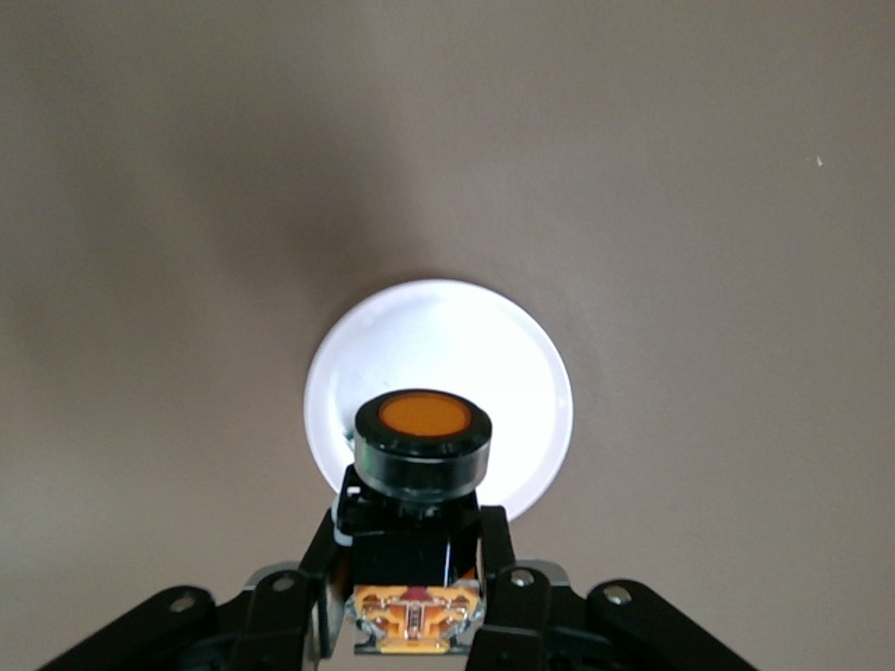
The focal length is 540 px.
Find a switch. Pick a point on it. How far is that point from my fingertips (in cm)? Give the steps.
Where the fingertips would meet: at (415, 534), depth ≈ 16.4 cm
Switch: at (420, 427), depth ≈ 13.2 cm
Ahead = object depth - fingertip depth = 13.2 - 16.4 = -3.2 cm
Right of the fingertips ≈ 0.3 cm
Down from the fingertips ≈ -3.8 cm
Straight-line distance = sqrt(ahead^2 + right^2 + down^2) = sqrt((-3.2)^2 + 0.3^2 + (-3.8)^2) = 5.0 cm
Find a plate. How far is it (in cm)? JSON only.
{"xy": [525, 364], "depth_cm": 38.0}
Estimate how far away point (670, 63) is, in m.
0.356
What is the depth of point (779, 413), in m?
0.392
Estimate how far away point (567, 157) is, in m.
0.364
